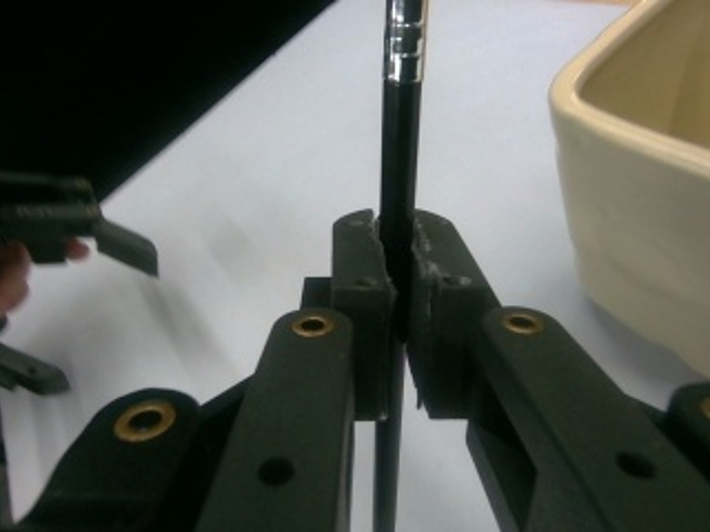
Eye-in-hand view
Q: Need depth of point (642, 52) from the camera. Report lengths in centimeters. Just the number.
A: 14.6
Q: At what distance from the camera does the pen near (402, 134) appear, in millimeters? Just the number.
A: 91
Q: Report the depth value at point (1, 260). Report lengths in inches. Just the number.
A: 10.6
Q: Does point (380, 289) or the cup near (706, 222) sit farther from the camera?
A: cup near (706, 222)
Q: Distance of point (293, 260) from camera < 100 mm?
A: Nope
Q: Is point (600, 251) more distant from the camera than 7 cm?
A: Yep
